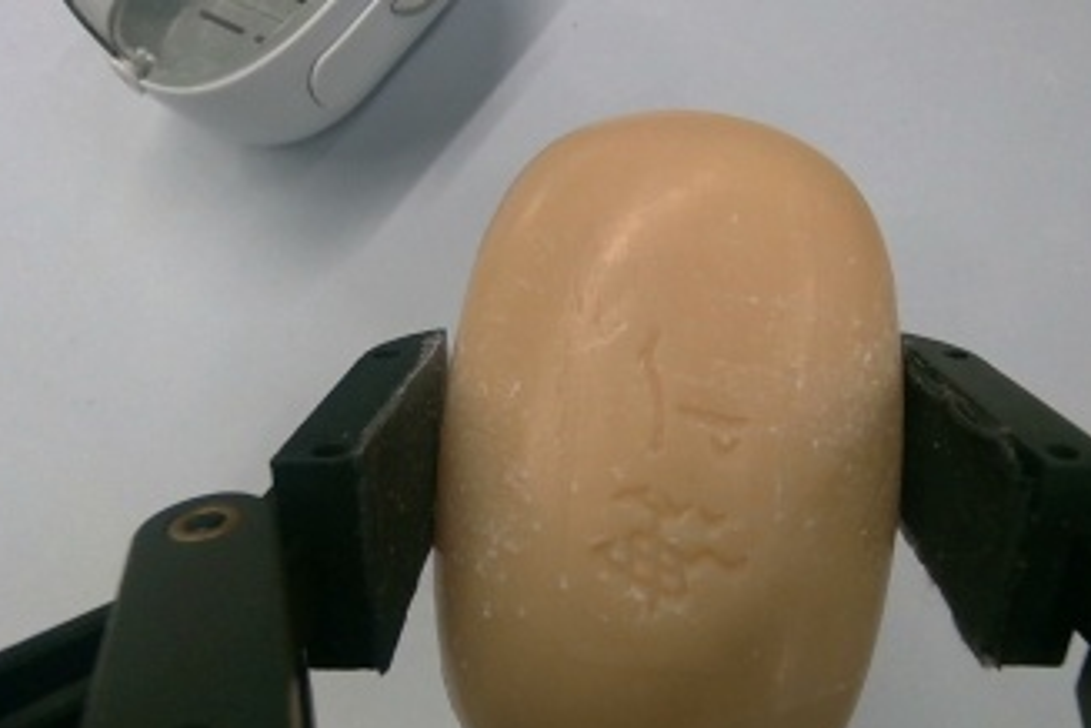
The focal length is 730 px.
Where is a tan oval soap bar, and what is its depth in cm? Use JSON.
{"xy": [672, 445], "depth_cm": 7.7}
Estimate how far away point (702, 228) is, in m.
0.082
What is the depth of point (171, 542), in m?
0.069
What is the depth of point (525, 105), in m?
0.231
